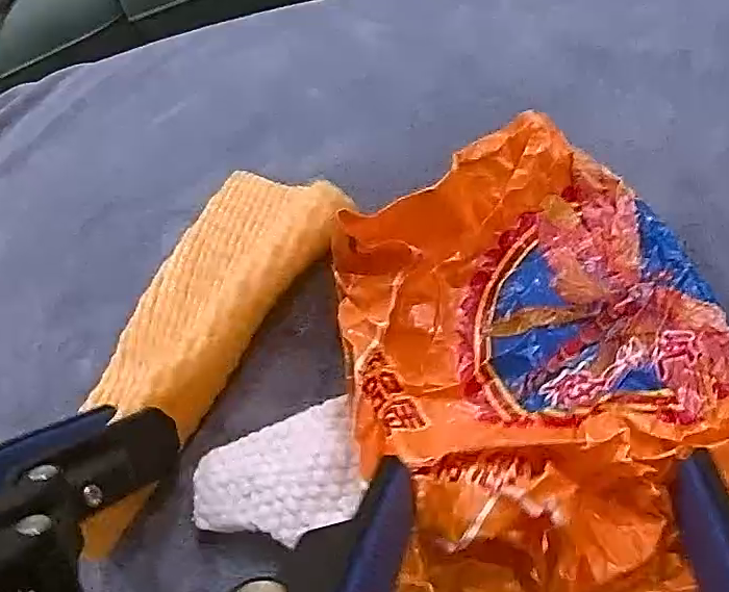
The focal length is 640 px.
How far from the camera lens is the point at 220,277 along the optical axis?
192mm

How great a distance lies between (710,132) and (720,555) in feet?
0.46

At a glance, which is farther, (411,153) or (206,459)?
(411,153)

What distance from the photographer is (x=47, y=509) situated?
0.11 meters

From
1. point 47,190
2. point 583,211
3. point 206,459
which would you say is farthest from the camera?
point 47,190

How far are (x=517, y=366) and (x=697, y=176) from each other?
0.280ft

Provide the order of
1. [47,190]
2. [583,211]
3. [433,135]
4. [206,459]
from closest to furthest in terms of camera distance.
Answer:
[583,211]
[206,459]
[433,135]
[47,190]

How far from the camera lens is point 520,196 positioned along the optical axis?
157 mm

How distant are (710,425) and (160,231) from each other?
222mm

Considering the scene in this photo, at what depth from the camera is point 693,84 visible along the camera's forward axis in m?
0.18

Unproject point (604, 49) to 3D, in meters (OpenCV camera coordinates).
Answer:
(0.082, -0.091, 0.210)

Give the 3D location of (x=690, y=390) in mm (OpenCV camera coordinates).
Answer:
(61, 18, 109)

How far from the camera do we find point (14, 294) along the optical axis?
0.29 m

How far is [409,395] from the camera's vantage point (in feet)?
0.46

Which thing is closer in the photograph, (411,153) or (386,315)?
(386,315)

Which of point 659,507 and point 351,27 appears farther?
point 351,27

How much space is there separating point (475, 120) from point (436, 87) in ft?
0.09

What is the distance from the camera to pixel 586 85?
203 mm

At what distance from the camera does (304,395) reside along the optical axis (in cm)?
18.1

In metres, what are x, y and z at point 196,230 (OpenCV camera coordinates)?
(-0.057, -0.021, 0.209)

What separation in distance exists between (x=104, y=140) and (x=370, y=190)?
0.20 meters

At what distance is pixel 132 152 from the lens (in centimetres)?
31.2

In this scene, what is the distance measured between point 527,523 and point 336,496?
2.23 inches
